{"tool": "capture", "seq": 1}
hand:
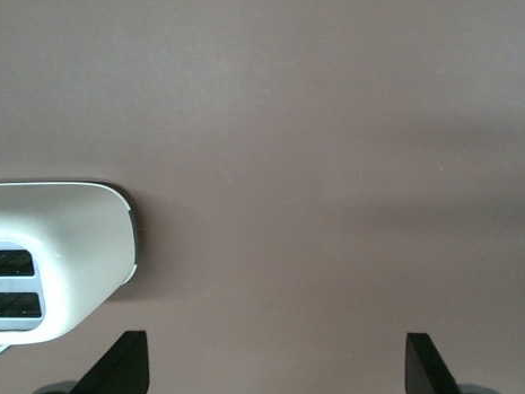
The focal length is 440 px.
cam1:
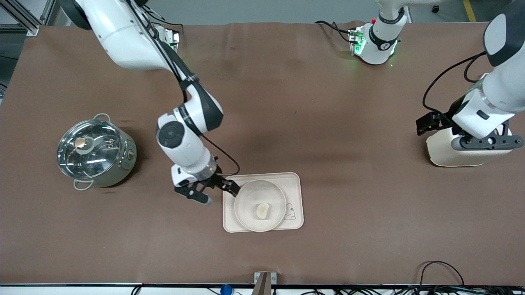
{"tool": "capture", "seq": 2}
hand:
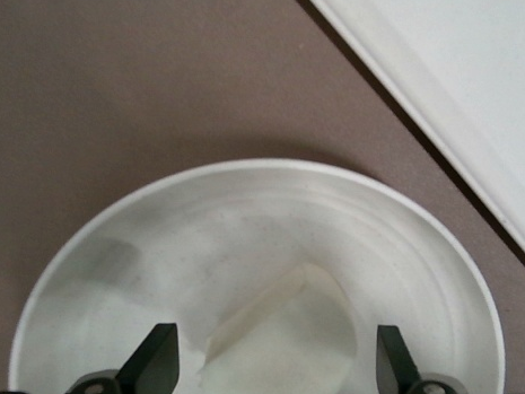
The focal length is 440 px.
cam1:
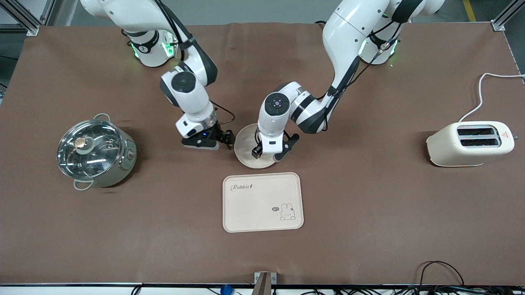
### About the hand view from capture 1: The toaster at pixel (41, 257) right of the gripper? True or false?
False

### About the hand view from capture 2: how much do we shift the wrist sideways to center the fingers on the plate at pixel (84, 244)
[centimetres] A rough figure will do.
7 cm left

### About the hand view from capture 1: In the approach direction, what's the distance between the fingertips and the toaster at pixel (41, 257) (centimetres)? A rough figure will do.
22 cm

